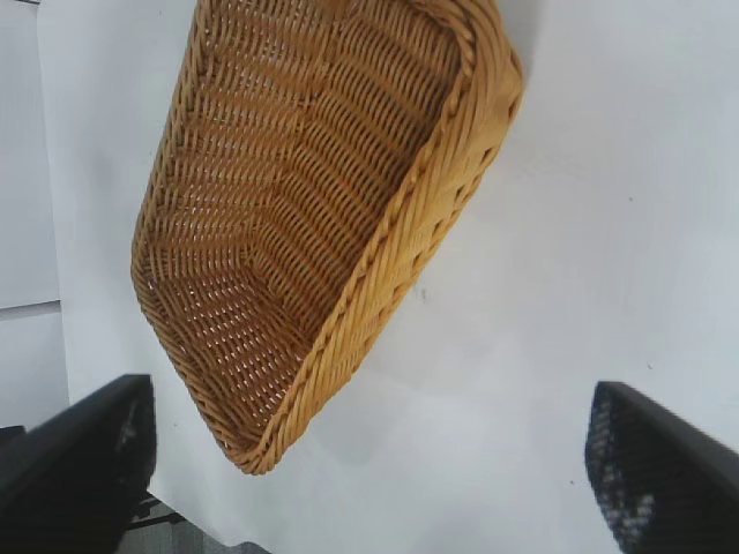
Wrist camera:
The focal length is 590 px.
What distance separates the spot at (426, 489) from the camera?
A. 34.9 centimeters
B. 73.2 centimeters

A

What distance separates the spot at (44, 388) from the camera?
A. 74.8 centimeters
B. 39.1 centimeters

A

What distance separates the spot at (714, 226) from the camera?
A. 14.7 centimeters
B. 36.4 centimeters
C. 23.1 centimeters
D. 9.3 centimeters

C

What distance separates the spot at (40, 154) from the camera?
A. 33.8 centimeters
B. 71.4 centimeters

B

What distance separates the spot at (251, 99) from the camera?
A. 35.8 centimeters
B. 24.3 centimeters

A

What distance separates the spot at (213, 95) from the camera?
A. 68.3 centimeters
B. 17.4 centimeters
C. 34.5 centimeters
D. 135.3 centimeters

C

